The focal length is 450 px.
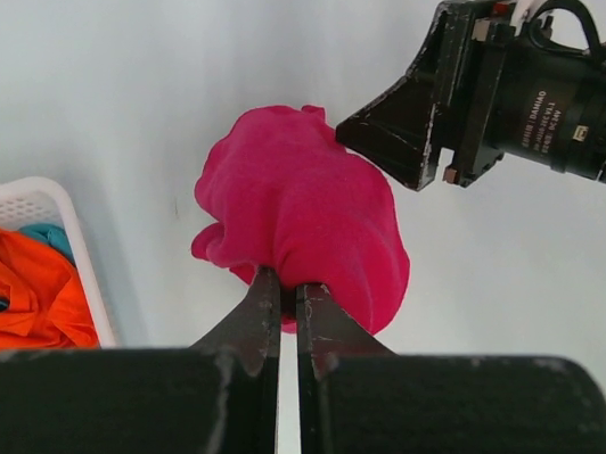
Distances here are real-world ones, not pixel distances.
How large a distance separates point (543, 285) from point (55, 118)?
607mm

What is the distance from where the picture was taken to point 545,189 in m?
0.52

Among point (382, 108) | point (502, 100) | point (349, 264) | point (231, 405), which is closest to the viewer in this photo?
point (231, 405)

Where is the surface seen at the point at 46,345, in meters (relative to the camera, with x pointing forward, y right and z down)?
(0.435, -0.254, 0.117)

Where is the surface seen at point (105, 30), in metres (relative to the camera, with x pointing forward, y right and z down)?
(0.522, -0.238, -0.237)

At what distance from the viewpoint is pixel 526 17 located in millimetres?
216

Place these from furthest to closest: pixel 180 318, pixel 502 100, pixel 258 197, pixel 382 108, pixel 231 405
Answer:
pixel 180 318
pixel 382 108
pixel 502 100
pixel 258 197
pixel 231 405

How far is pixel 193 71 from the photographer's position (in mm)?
521

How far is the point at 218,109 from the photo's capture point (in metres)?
0.52

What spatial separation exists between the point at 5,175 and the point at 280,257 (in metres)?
0.52

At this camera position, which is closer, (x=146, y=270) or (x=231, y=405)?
(x=231, y=405)

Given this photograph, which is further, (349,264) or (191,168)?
(191,168)

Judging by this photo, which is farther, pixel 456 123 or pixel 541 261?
pixel 541 261

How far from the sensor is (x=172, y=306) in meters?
0.51

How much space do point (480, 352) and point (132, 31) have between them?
55.7 cm

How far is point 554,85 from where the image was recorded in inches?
8.50

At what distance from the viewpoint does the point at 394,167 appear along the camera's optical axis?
0.27m

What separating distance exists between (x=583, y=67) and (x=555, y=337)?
0.40m

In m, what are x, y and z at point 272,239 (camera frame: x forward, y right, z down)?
(0.143, -0.010, 0.004)

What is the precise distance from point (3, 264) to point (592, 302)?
0.64 metres

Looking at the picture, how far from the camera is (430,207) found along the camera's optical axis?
519mm

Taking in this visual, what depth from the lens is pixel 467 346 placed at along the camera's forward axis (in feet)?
1.69

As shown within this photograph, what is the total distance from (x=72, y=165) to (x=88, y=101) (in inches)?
3.08
